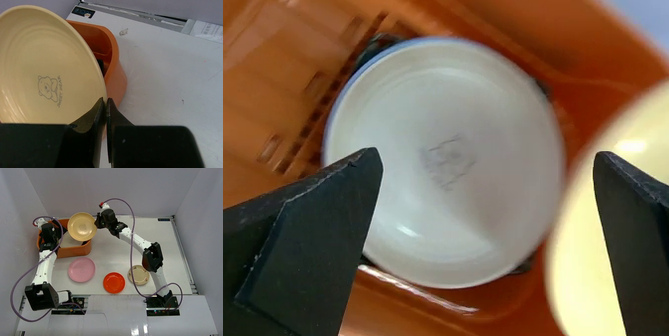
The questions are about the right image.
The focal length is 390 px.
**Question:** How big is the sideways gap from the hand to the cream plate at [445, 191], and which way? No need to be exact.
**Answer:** Around 4 cm to the left.

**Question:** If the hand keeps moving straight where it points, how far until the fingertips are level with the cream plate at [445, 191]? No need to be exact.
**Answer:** Approx. 7 cm.

